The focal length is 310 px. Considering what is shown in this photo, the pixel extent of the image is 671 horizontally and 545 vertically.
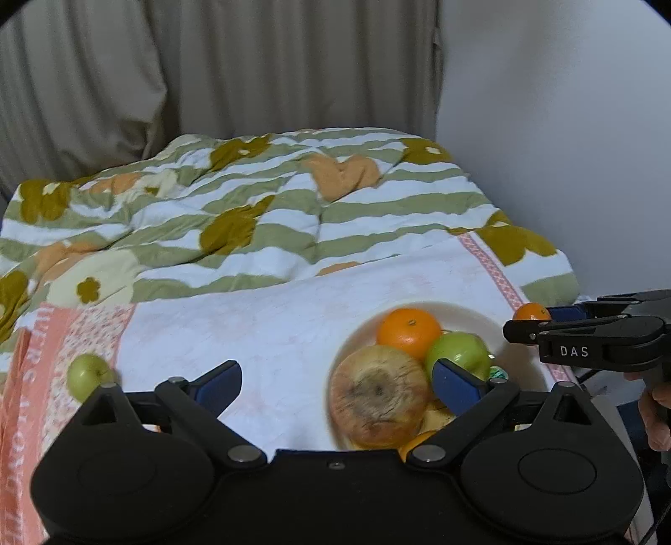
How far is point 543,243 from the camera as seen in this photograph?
0.530m

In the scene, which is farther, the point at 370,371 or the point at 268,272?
the point at 268,272

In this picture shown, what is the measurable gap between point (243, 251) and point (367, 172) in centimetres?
44.5

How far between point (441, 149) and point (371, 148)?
291mm

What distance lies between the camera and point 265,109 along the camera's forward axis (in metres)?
1.161

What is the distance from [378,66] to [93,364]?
4.696ft

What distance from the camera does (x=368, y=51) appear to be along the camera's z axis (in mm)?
1039

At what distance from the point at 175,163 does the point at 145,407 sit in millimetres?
1103

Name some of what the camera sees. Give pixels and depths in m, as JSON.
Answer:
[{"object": "small green apple", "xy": [86, 375], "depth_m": 0.223}, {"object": "white plate", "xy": [474, 315], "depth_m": 0.287}, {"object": "large brownish apple", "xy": [378, 396], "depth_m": 0.200}]

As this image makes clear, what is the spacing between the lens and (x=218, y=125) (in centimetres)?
114.6

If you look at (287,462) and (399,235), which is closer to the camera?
(287,462)

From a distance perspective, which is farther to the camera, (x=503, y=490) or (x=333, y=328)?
(x=333, y=328)

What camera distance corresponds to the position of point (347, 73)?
1095 millimetres

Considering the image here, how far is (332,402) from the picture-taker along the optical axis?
0.213 meters

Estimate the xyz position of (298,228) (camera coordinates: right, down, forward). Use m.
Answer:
(-0.083, -0.139, 0.670)

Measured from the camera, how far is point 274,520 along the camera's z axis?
0.043 m

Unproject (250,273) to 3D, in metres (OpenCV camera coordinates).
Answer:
(-0.164, -0.035, 0.575)

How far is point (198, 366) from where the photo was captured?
0.932 ft
